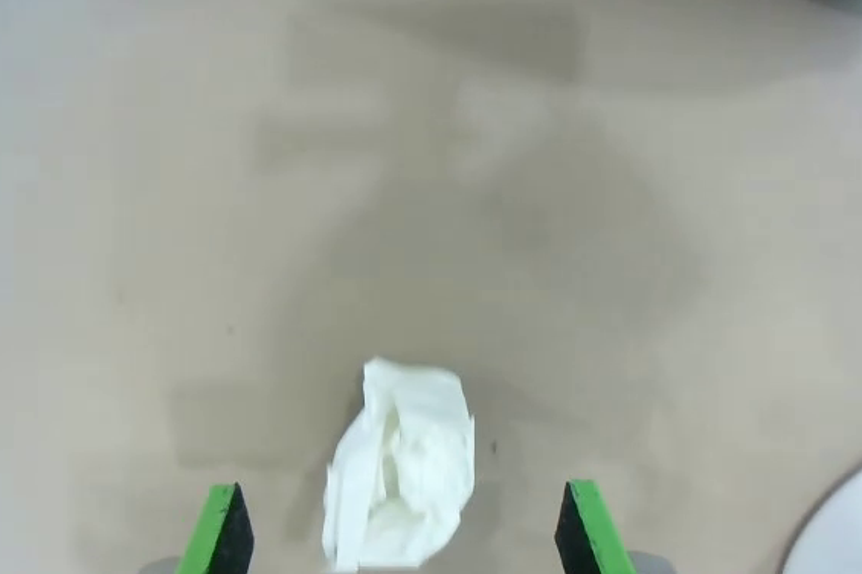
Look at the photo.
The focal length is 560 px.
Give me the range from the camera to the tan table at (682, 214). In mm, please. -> 148
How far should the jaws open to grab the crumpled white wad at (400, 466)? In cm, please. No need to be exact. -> 4
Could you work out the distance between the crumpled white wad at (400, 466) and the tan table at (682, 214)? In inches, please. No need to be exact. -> 4
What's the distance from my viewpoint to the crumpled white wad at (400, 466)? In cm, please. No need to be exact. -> 15
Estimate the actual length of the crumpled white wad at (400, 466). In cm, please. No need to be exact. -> 6
